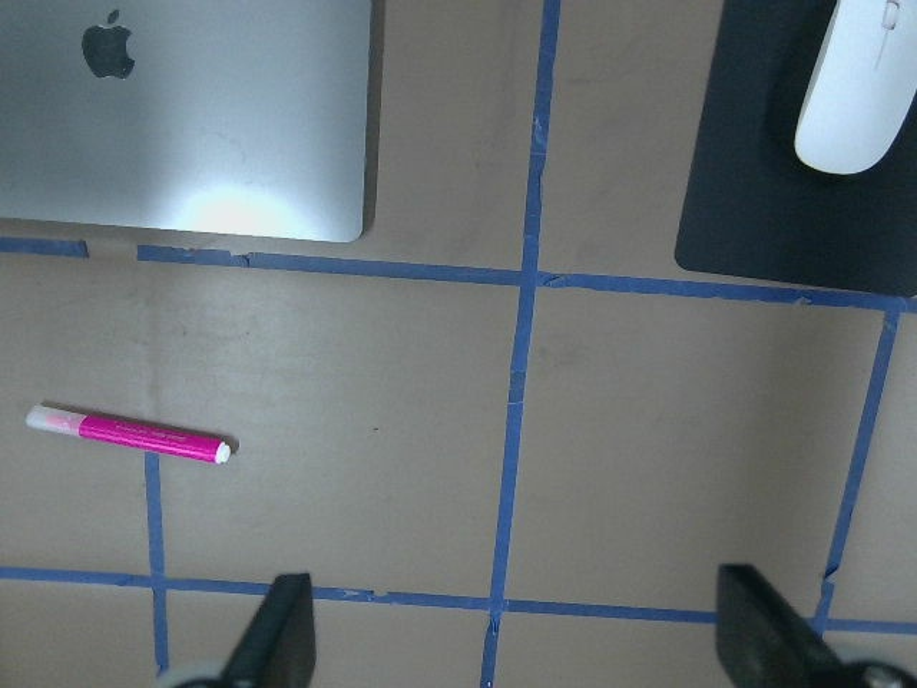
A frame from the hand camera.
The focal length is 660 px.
fingertips to the mouse under 20 centimeters? Yes or no?
No.
How should the TCP move, along its own three axes, to reach the silver-grey notebook? Tell me briefly.
Looks like 17.3 centimeters to the left, 17.2 centimeters up and 25.0 centimeters forward.
